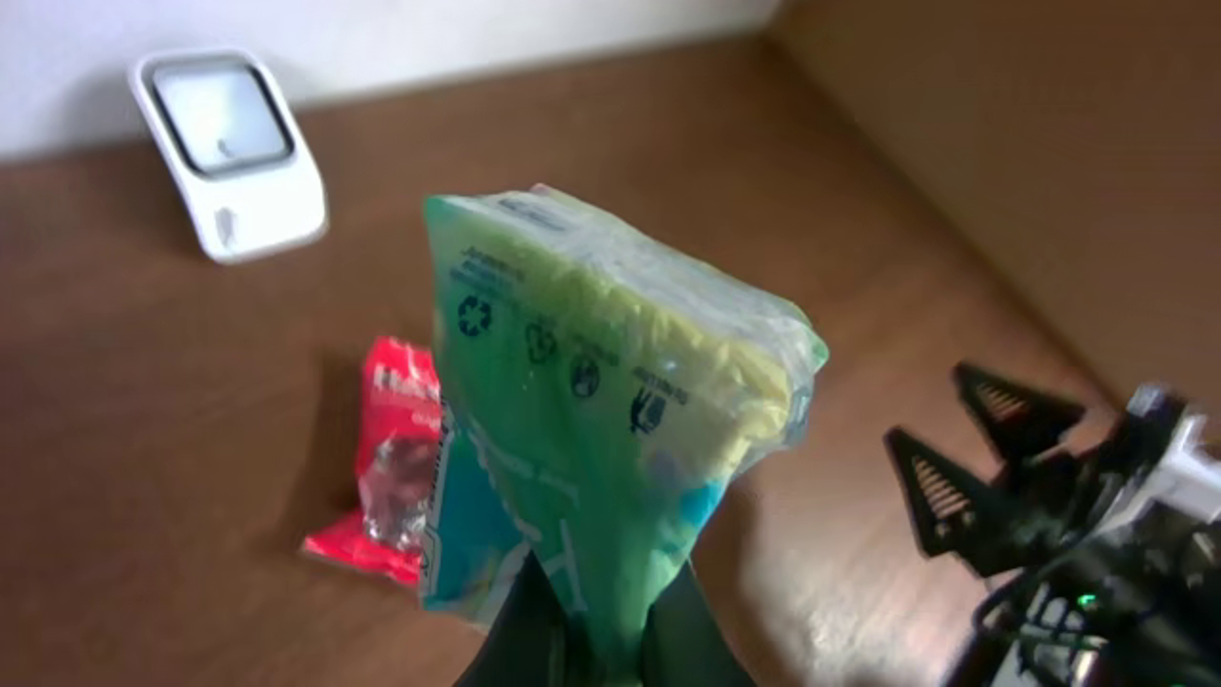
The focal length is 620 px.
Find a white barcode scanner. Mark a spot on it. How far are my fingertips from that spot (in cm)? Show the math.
Where the fingertips would meet: pixel (607, 563), depth ≈ 9.5 cm
White barcode scanner: pixel (222, 124), depth ≈ 42.6 cm
Ahead = object depth − fingertip depth = 42.6 − 9.5 = 33.1 cm
Right of the fingertips ≈ -27.1 cm
Down from the fingertips ≈ -18.6 cm
Distance = √(ahead² + right² + down²) = √(33.1² + (-27.1)² + (-18.6)²) = 46.6 cm
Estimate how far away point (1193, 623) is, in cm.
32.3
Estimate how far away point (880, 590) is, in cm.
53.0
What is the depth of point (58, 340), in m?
0.39
